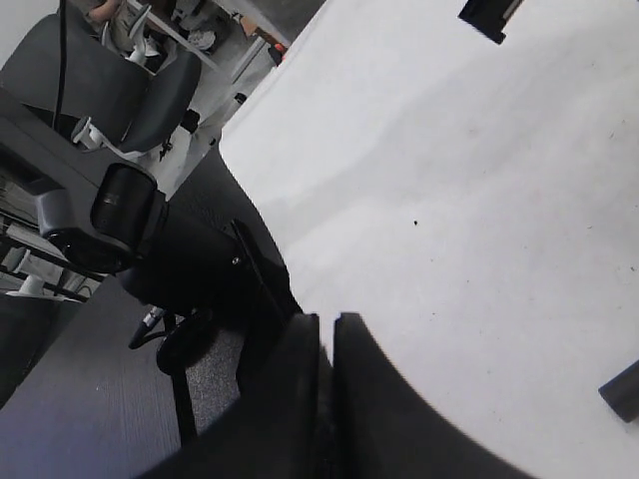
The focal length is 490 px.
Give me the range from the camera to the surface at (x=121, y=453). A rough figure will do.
50 cm
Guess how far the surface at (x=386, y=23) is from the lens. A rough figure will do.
54 cm
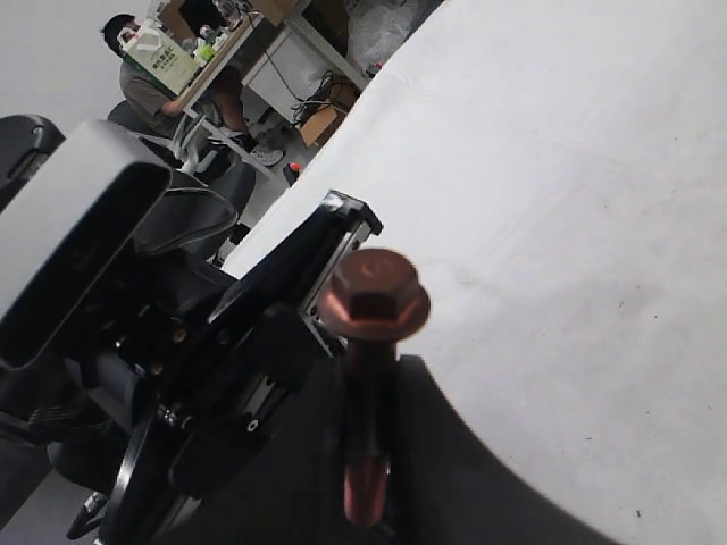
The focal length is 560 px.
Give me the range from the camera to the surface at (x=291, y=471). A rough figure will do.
7 cm
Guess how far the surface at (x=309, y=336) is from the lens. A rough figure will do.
16 cm
